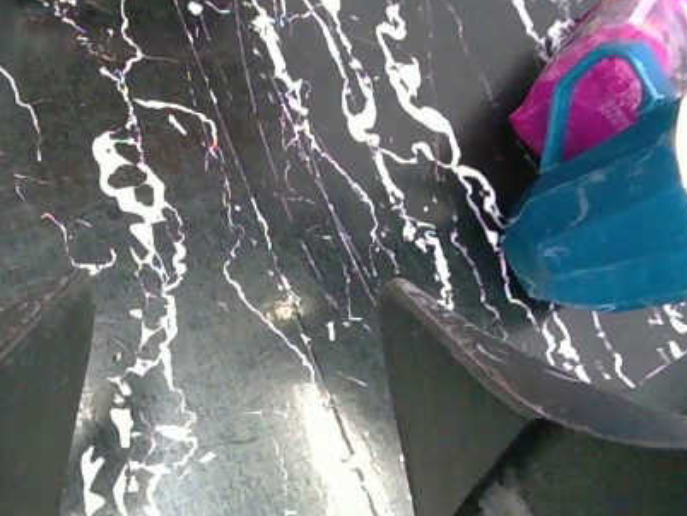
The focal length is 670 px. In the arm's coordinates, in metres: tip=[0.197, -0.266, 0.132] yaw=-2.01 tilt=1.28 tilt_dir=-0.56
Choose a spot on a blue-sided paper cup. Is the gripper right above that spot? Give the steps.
Blue-sided paper cup: pixel (657, 202)
Spot straight below the gripper: (115, 369)
Error right in the image ≈ 0.184 m
Error up in the image ≈ 0.063 m
Image right, in the arm's axes = (cos(yaw), sin(yaw)) = (cos(-2.01), sin(-2.01)) = (-0.425, -0.905)
Image up, in the arm's axes = (-sin(yaw), cos(yaw)) = (0.905, -0.425)
Move = error right × image right + error up × image up = 0.184 × (-0.425, -0.905) + 0.063 × (0.905, -0.425) = (-0.021, -0.193) m
Target = tip + move = (0.197, -0.266) + (-0.021, -0.193) = (0.176, -0.459) m
Length of the move = √((-0.021)² + (-0.193)²) = 0.194 m
Lined up (within 0.02 m)? 0.194 ≥ 0.02, so no
